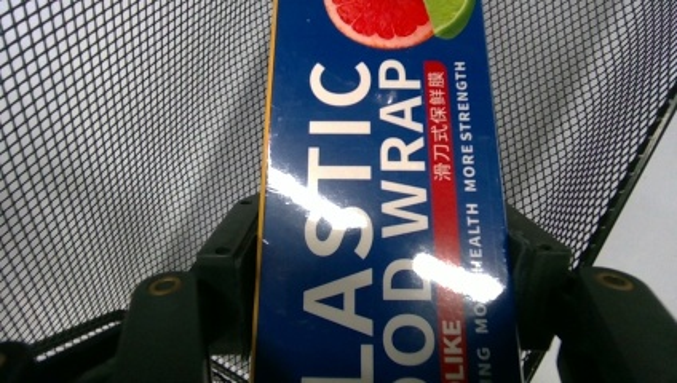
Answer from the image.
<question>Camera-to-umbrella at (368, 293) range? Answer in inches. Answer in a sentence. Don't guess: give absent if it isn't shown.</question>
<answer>absent</answer>
